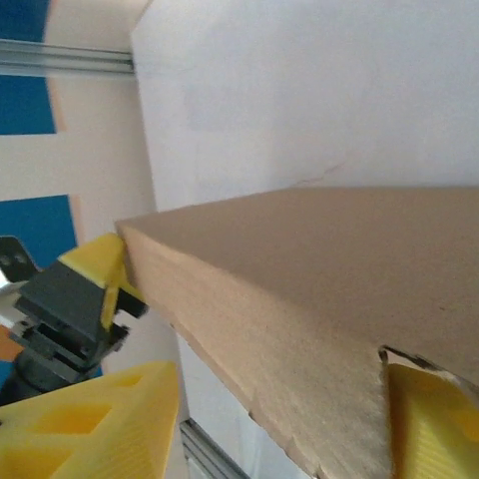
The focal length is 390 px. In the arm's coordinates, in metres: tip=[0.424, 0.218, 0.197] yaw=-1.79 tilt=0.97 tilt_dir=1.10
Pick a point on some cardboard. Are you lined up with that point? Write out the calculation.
Cardboard: at (289, 286)
Going straight down, the gripper lands at: (307, 366)
Gap right in the picture ≈ -0.019 m
Gap up in the picture ≈ 0.013 m
Picture right, in the arm's axes = (cos(yaw), sin(yaw)) = (cos(-1.79), sin(-1.79)) = (-0.217, -0.976)
Picture up, in the arm's axes = (-sin(yaw), cos(yaw)) = (0.976, -0.217)
Move = gap right × picture right + gap up × picture up = -0.019 × (-0.217, -0.976) + 0.013 × (0.976, -0.217) = (0.017, 0.016) m
New position = tip + move = (0.424, 0.218) + (0.017, 0.016) = (0.441, 0.234) m
Distance to move = √(0.017² + 0.016²) = 0.023 m
Lined up (within 0.02 m)? 0.023 ≥ 0.02, so no
